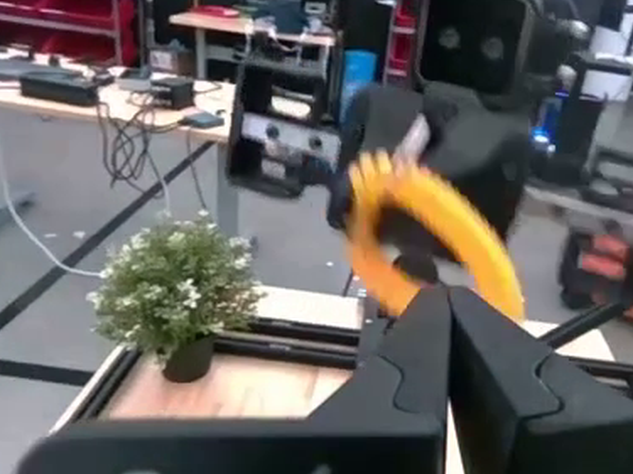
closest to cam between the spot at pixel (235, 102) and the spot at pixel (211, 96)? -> The spot at pixel (235, 102)
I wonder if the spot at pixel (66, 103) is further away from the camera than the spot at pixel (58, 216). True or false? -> False
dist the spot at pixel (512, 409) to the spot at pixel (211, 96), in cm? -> 240.5cm
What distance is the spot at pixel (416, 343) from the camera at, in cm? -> 7.7cm
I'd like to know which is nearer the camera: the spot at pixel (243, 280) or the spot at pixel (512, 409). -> The spot at pixel (512, 409)
